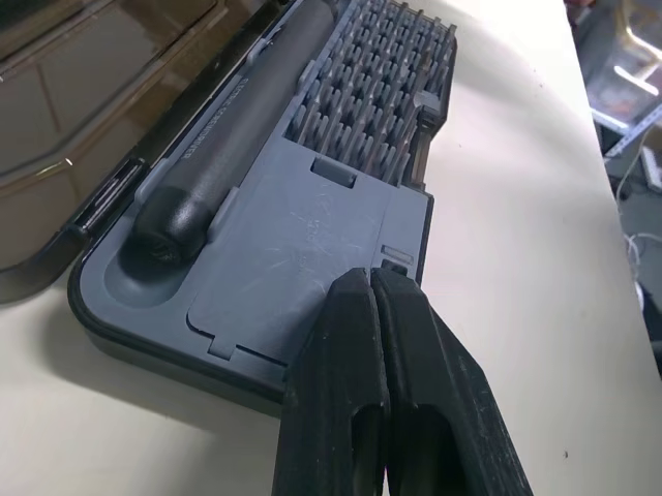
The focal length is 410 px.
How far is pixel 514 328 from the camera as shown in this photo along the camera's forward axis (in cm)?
13.7

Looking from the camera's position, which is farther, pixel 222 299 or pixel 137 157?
pixel 137 157

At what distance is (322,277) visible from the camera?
101 mm

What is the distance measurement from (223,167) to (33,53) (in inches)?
3.03

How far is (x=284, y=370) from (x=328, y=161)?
0.220 feet

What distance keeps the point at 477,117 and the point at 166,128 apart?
0.493 feet

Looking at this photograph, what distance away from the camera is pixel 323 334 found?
7.0 cm

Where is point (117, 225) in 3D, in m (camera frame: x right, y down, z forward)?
(-0.051, -0.006, 0.096)

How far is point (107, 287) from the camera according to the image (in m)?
0.09

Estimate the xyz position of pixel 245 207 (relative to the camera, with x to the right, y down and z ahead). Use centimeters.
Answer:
(-2.3, -1.1, 10.8)

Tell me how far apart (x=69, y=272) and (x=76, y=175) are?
0.085 feet

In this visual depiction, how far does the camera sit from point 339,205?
11.8 cm

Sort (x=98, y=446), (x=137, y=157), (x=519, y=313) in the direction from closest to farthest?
(x=98, y=446) → (x=137, y=157) → (x=519, y=313)

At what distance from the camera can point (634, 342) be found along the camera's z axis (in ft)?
0.50

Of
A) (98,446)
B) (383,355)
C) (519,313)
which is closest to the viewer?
(383,355)

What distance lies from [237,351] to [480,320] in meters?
0.08

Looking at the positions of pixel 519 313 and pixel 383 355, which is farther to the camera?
pixel 519 313

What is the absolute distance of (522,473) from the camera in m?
0.05

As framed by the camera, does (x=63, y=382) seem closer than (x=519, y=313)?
Yes

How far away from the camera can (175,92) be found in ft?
0.44

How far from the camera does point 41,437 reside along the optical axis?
0.273ft

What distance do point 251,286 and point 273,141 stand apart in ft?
0.17

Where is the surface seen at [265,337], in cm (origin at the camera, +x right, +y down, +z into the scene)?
(-1.4, 1.9, 8.9)
